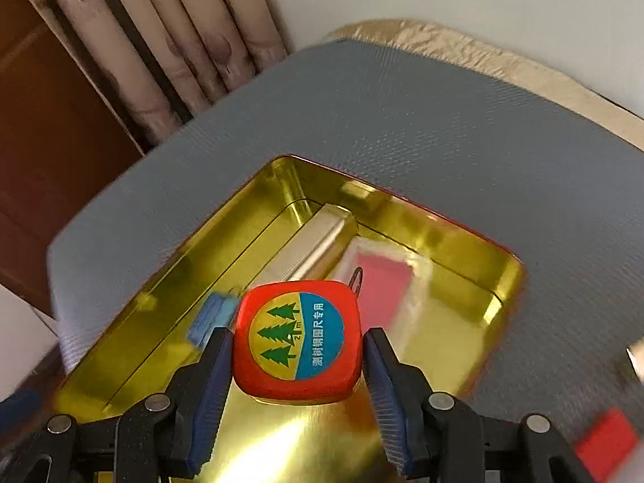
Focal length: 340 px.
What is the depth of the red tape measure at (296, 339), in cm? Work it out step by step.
Physical size ≈ 4.3 cm
Opposite edges: (296, 281), (296, 404)
Apparent size = 404 − 281 = 123 px
Depth = focal length × physical size ÷ apparent size = 340 × 4.3 ÷ 123 = 11.9 cm
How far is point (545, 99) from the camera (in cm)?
23.4
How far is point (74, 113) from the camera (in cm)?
60.4
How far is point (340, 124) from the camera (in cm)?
28.6
